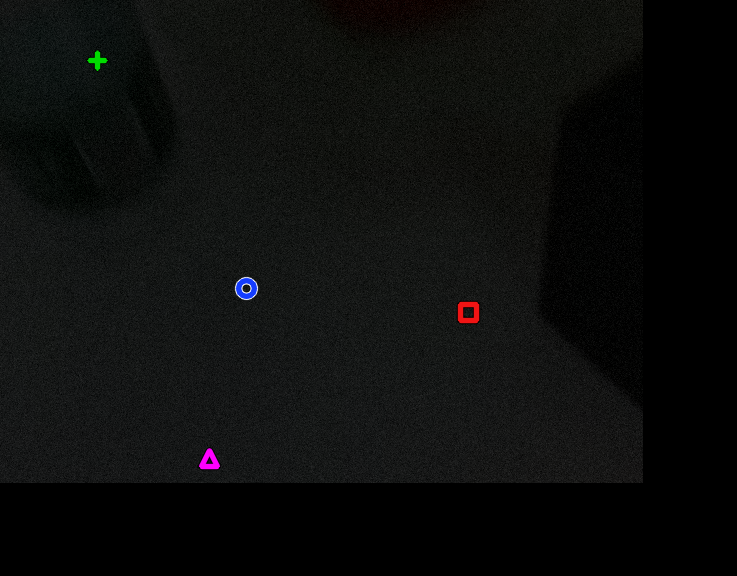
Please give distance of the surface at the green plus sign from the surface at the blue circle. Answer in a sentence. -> The 3D distance between the surface at the green plus sign and the surface at the blue circle comes to 9.0 centimeters.
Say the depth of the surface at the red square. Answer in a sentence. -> The camera's distance to the surface at the red square comes out to 36.4 centimeters.
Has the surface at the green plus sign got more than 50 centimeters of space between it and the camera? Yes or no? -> No
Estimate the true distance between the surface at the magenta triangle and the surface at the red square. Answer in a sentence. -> The surface at the magenta triangle and the surface at the red square sit about 9.2 centimeters from each other.
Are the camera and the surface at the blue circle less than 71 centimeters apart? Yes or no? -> Yes
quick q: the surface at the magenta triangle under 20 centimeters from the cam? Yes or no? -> No
